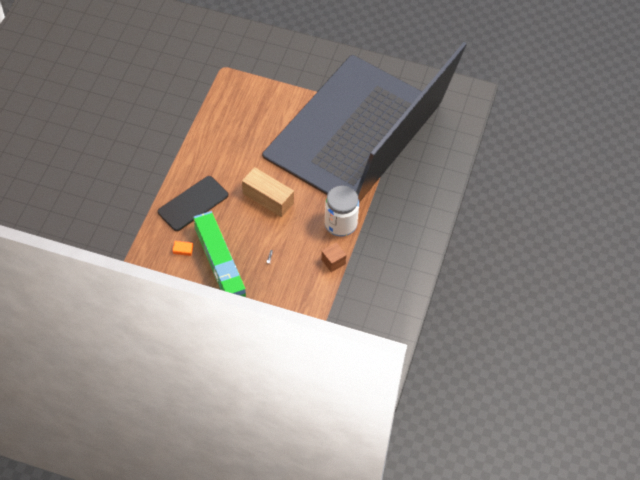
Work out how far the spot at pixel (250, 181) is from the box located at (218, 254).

19 centimeters

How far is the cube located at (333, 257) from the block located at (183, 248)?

31 centimeters

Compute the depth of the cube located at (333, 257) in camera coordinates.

245 centimeters

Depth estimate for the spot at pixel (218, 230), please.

247 centimeters

